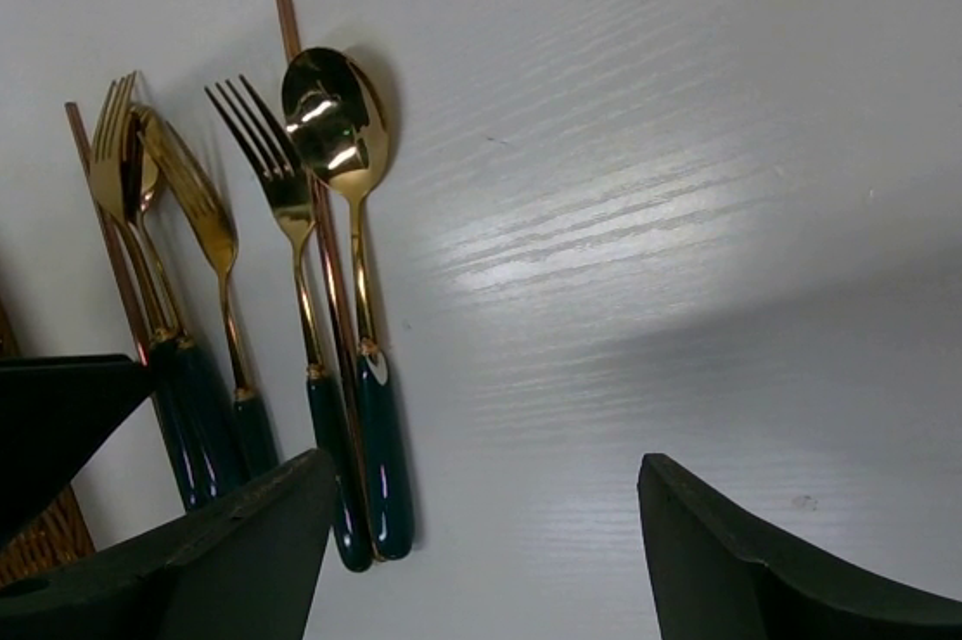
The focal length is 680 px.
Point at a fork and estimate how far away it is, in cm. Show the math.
Pixel: (262, 140)
Edge pixels: (239, 76), (366, 511)
Size in pixels = sqrt((366 - 239)^2 + (511 - 76)^2) = 453 px
Real size ≈ 16.9 cm
Distance from the camera = focal length * real size / size in pixels = 680 * 16.9 / 453 = 25.4 cm
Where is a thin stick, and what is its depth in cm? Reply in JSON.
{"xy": [111, 244], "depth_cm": 30.6}
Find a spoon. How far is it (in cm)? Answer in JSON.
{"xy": [339, 134], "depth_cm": 21.6}
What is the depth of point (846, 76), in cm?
15.9
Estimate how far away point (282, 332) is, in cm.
27.1
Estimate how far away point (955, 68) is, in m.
0.149
